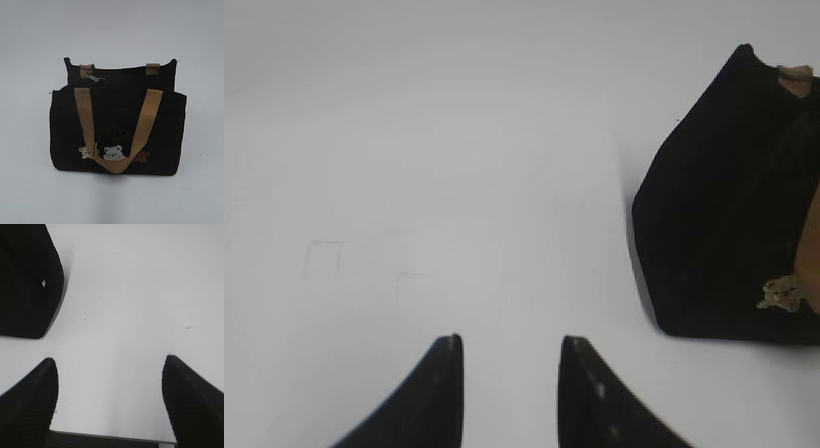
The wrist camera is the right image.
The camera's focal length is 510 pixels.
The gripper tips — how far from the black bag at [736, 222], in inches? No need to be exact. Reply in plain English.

About 11 in from the black bag at [736, 222].

